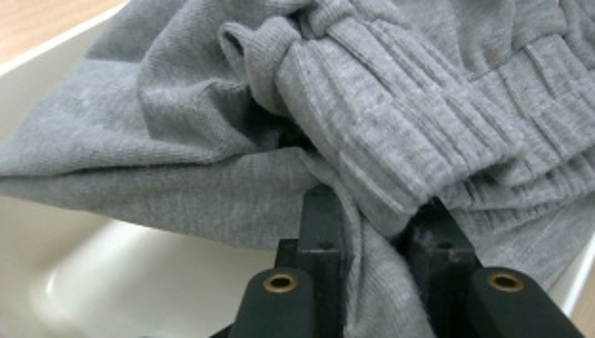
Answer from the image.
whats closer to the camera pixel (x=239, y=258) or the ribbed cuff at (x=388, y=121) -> ribbed cuff at (x=388, y=121)
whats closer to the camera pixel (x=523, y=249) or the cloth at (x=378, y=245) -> cloth at (x=378, y=245)
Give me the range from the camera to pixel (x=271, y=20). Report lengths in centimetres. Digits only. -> 9.7
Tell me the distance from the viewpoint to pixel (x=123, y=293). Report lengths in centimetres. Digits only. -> 20.1
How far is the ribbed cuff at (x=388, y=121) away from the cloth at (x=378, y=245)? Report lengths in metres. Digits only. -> 0.027
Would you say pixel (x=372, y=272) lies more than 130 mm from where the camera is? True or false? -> False
